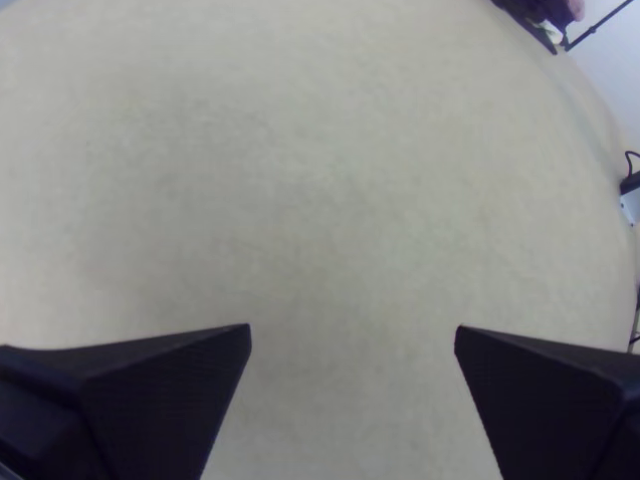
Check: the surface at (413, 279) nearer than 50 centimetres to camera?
yes
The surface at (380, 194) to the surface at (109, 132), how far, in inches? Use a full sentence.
Measured point to point, the surface at (380, 194) and the surface at (109, 132) are 7.4 inches apart.
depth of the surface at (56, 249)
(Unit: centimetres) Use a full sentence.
The surface at (56, 249) has a depth from the camera of 15.5 centimetres.
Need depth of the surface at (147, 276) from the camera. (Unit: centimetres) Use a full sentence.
The surface at (147, 276) sits 17.0 centimetres from the camera.
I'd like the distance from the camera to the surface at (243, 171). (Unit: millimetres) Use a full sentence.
The camera is separated from the surface at (243, 171) by 206 millimetres.
